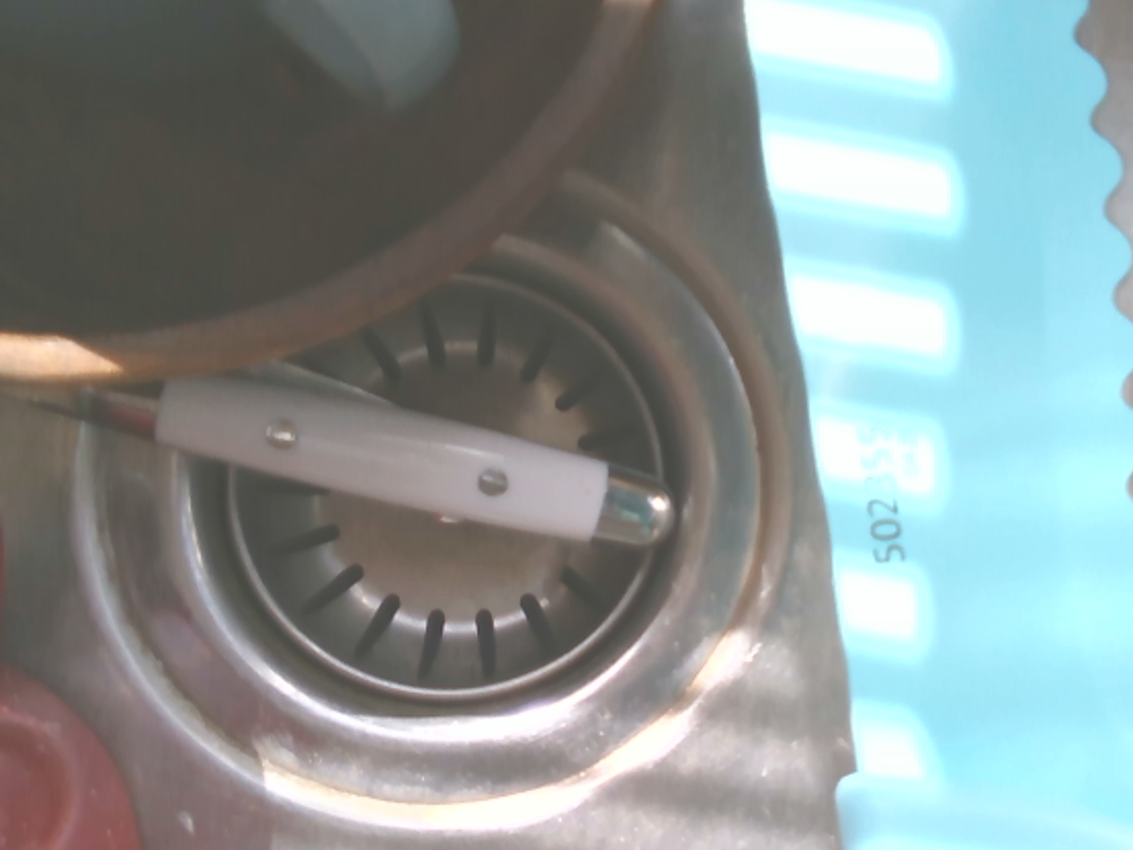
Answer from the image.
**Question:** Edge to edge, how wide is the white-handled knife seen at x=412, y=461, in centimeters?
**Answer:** around 1.7 centimeters

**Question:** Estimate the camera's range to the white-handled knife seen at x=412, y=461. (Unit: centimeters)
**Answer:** around 20.3 centimeters

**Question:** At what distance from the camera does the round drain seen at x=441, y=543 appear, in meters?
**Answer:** around 0.221 meters

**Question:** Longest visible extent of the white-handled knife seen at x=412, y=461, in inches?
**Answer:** around 3.3 inches

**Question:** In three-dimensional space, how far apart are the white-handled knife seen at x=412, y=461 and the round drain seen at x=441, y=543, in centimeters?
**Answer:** around 2.3 centimeters

